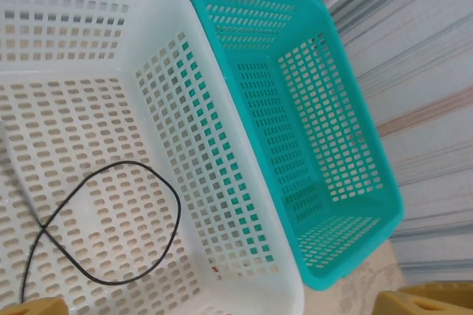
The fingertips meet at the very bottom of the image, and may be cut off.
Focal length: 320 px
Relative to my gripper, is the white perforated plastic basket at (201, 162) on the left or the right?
left

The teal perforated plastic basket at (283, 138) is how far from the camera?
49.8 centimetres

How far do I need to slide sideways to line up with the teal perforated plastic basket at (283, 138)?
10.4 centimetres right

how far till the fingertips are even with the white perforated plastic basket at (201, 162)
23.6 centimetres

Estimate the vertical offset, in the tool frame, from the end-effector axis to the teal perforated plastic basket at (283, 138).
7.0 centimetres down

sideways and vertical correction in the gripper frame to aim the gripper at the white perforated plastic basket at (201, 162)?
1.6 centimetres left; 4.3 centimetres down

